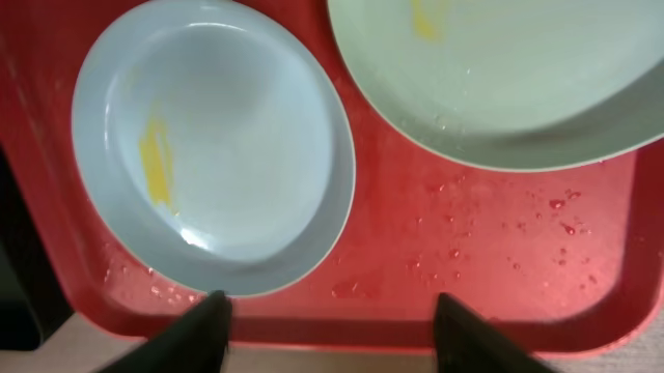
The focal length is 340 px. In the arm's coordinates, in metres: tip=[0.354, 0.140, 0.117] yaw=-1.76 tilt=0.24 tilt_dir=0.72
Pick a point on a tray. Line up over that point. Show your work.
Tray: at (537, 244)
Where the gripper would land: (367, 186)
Error right in the picture ≈ 0.104 m
Error up in the picture ≈ -0.031 m
Picture right, in the arm's axes = (cos(yaw), sin(yaw)) = (cos(-1.76), sin(-1.76)) = (-0.188, -0.982)
Picture up, in the arm's axes = (-sin(yaw), cos(yaw)) = (0.982, -0.188)
Move = error right × picture right + error up × picture up = 0.104 × (-0.188, -0.982) + (-0.031) × (0.982, -0.188) = (-0.050, -0.096) m
Goal = tip + move = (0.354, 0.140) + (-0.050, -0.096) = (0.304, 0.044) m
Length of the move = √((-0.050)² + (-0.096)²) = 0.108 m
Lined up to begin with (within 0.02 m)? 0.108 ≥ 0.02, so no
